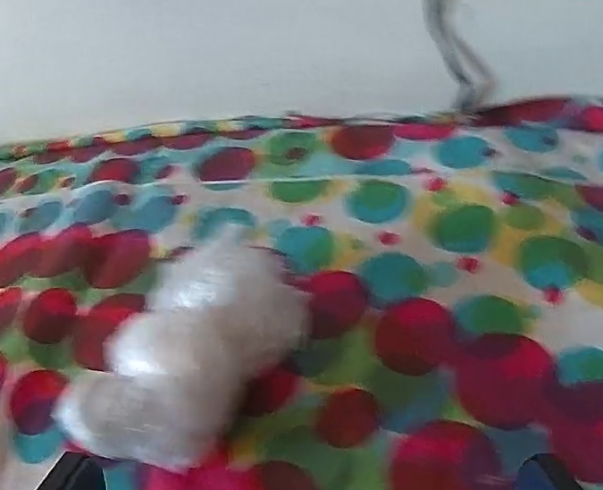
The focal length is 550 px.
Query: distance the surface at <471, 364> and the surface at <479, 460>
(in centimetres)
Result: Looks like 3.0 cm.
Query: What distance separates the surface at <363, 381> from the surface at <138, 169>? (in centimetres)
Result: 15.9 cm
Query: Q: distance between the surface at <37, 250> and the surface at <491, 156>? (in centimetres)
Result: roughly 19.6 cm
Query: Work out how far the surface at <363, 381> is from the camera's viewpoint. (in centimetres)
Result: It's roughly 15.0 cm from the lens.
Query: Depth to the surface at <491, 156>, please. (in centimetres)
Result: Close to 20.7 cm.
